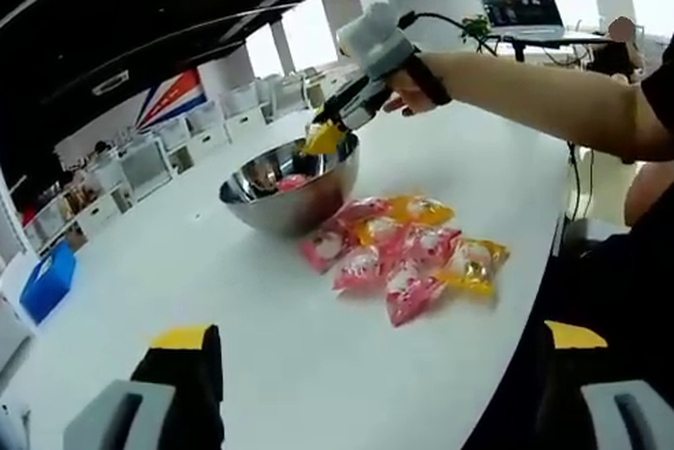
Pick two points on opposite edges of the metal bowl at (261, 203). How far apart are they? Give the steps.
Real size ≈ 15.2 cm
Opposite edges: (238, 216), (357, 156)
Apparent size = √((357 - 238)² + (216 - 156)²) = 133 px
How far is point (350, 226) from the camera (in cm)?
32.9
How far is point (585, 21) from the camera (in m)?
2.697
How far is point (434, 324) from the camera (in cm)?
20.8
